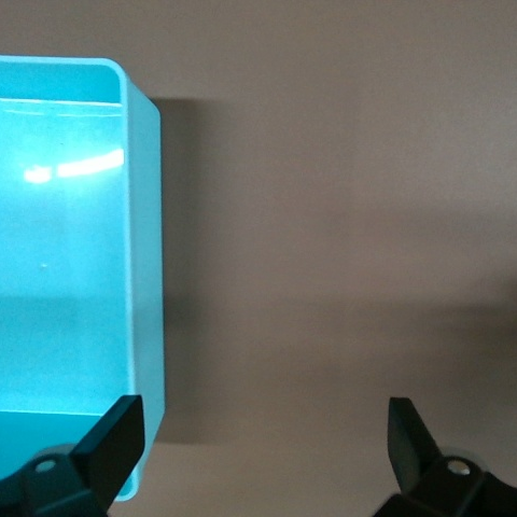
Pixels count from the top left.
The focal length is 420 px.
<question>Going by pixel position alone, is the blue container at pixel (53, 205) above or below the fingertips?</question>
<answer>The blue container at pixel (53, 205) appears above the fingertips in the picture.</answer>
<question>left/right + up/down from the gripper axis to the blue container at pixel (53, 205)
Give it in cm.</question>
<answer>You'd move 20.7cm to the left and 9.6cm up.</answer>
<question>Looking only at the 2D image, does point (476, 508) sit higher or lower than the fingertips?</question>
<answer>In the 2D image, point (476, 508) appears lower than the fingertips.</answer>
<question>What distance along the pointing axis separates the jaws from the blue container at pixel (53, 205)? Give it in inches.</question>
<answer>Approximately 8.7in.</answer>
